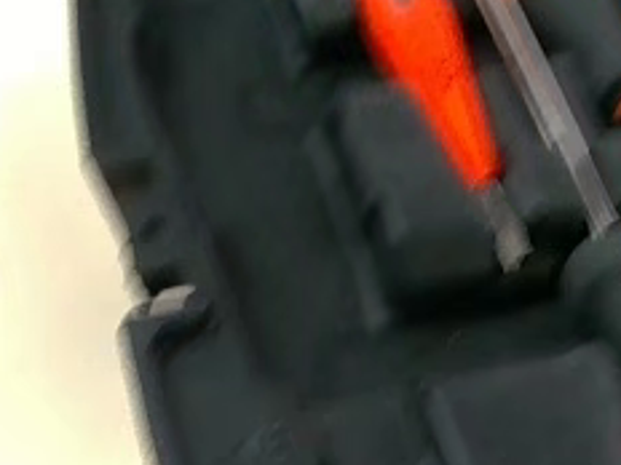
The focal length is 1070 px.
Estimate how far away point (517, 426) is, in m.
0.184
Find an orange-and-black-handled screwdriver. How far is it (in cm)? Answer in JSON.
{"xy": [413, 28], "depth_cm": 24.3}
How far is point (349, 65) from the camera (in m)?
0.257
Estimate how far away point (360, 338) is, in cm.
21.3
